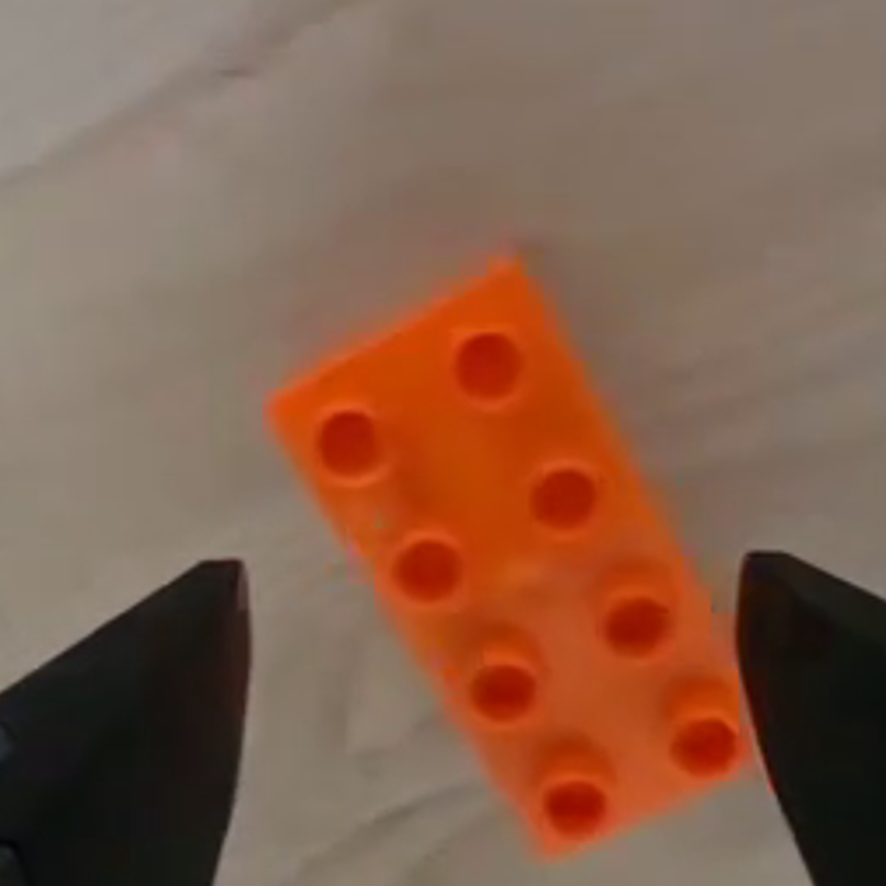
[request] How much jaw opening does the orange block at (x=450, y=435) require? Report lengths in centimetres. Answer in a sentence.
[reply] A grasp on the orange block at (x=450, y=435) requires a jaw opening of about 3.0 cm.
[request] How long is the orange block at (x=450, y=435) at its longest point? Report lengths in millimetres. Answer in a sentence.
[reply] Physically, the orange block at (x=450, y=435) is about 61 mm in length.
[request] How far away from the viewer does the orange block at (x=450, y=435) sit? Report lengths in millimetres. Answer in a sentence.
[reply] The distance from the camera to the orange block at (x=450, y=435) is 117 mm.
